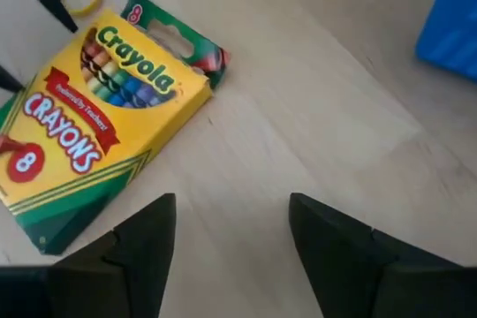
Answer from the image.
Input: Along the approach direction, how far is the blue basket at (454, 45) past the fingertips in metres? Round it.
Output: 0.01 metres
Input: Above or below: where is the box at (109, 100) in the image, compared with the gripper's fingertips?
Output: above
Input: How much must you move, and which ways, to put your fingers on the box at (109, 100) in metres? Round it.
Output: 0.05 metres to the left, then 0.04 metres up, then 0.03 metres forward
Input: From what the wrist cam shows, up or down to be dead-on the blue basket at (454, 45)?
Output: up
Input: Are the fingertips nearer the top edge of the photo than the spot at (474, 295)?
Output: yes
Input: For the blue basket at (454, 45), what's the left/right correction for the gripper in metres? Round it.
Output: 0.08 metres to the right
